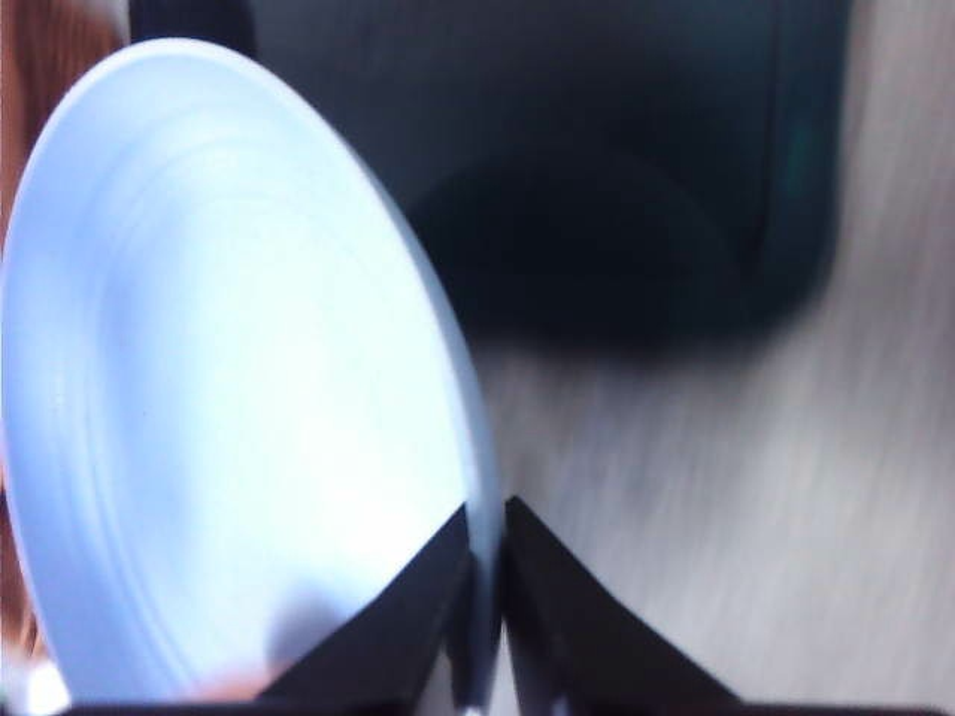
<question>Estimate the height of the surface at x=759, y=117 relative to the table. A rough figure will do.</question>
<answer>0.00 m</answer>
